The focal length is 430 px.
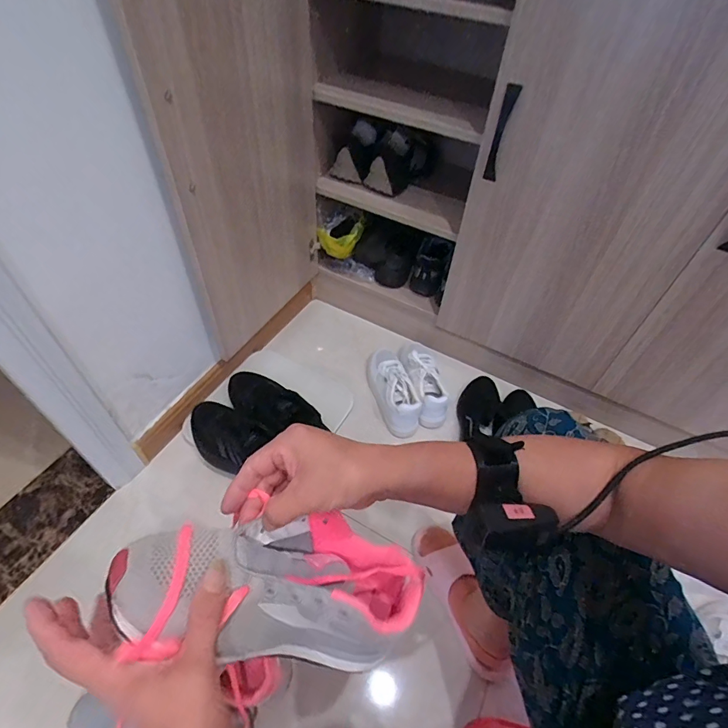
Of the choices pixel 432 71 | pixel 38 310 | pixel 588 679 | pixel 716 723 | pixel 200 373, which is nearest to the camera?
pixel 716 723

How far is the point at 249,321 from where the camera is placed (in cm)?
94.2

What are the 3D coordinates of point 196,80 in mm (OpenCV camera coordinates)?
(-238, -401, 603)

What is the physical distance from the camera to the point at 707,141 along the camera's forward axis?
57.6 centimetres

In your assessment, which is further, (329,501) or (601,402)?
(601,402)

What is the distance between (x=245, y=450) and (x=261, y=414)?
0.077 m

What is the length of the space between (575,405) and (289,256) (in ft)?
2.557

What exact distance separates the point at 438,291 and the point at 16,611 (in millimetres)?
1043

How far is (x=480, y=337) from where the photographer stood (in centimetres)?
104.0

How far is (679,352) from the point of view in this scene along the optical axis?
0.791 m

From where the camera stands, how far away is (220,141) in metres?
0.684

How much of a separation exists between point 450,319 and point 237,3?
0.723 m

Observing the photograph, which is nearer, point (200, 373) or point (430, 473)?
point (430, 473)

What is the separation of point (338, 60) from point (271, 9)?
0.213 metres

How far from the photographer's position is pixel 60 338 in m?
0.615

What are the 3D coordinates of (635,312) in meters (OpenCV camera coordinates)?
(0.503, -0.095, 0.791)

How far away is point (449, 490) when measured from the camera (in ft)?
1.075

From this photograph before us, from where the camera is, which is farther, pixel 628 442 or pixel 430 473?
pixel 628 442

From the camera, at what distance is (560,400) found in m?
1.045

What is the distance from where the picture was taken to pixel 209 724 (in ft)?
0.791

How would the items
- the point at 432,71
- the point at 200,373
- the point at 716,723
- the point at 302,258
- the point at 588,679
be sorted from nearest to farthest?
1. the point at 716,723
2. the point at 588,679
3. the point at 432,71
4. the point at 200,373
5. the point at 302,258

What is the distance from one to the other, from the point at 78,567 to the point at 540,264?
1040 millimetres

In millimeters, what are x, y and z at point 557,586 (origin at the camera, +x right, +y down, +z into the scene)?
(185, 213, 407)
